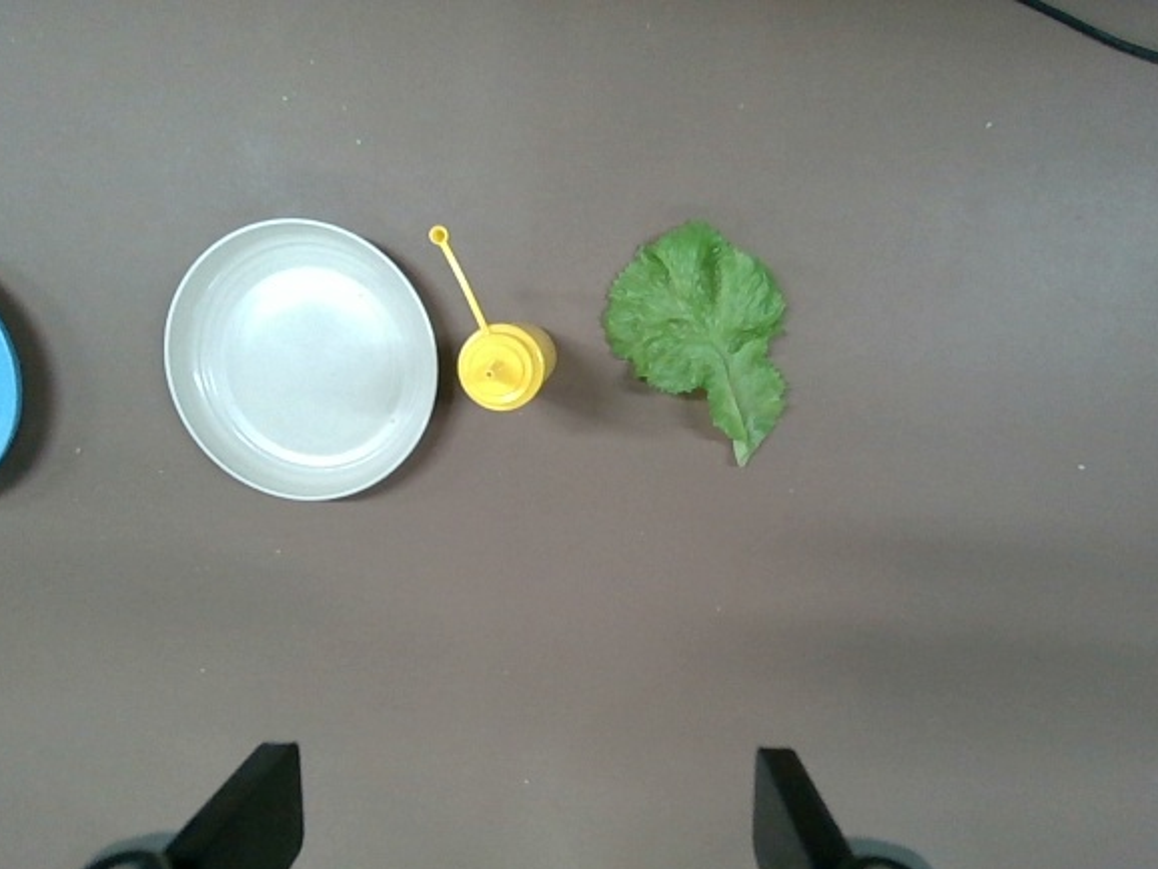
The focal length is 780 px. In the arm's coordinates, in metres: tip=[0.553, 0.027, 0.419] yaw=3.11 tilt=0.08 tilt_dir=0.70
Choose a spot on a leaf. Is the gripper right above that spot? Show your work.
Leaf: at (694, 311)
Where the gripper would land: (597, 470)
Error right in the image ≈ 0.068 m
Error up in the image ≈ 0.114 m
Image right, in the arm's axes = (cos(yaw), sin(yaw)) = (cos(3.11), sin(3.11)) = (-1.000, 0.032)
Image up, in the arm's axes = (-sin(yaw), cos(yaw)) = (-0.032, -1.000)
Move = error right × image right + error up × image up = 0.068 × (-1.000, 0.032) + 0.114 × (-0.032, -1.000) = (-0.072, -0.112) m
New position = tip + move = (0.553, 0.027) + (-0.072, -0.112) = (0.481, -0.085) m
Length of the move = √((-0.072)² + (-0.112)²) = 0.133 m
Lined up (within 0.02 m)? 0.133 ≥ 0.02, so no
